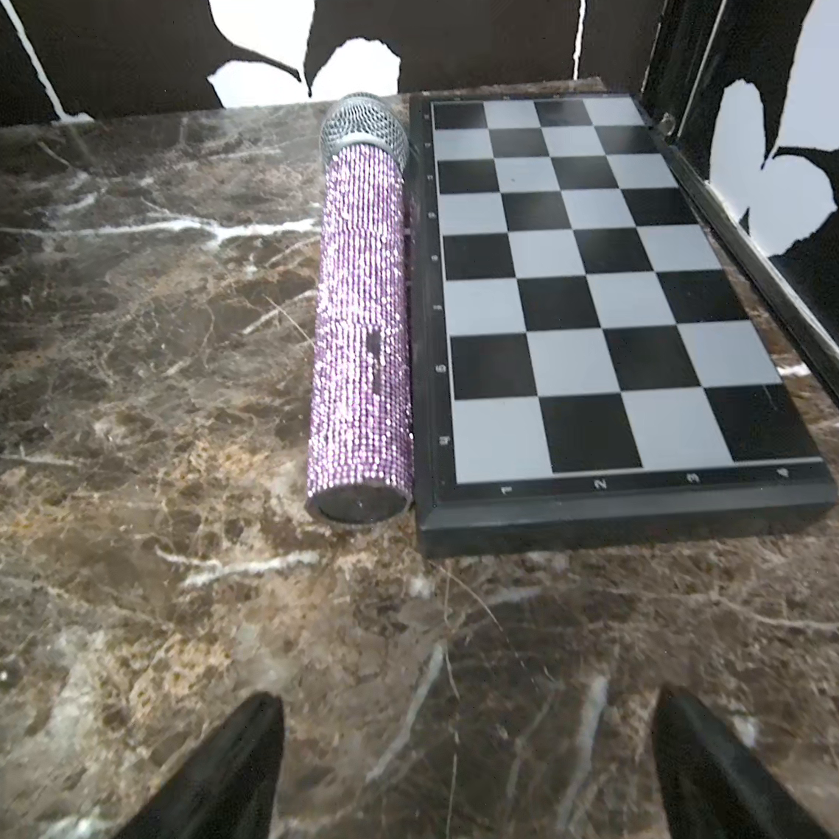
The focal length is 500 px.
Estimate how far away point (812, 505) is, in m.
0.17
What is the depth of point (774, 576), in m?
0.18
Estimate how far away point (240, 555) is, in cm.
18.1
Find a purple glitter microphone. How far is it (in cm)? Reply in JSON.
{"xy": [361, 399], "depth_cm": 17.6}
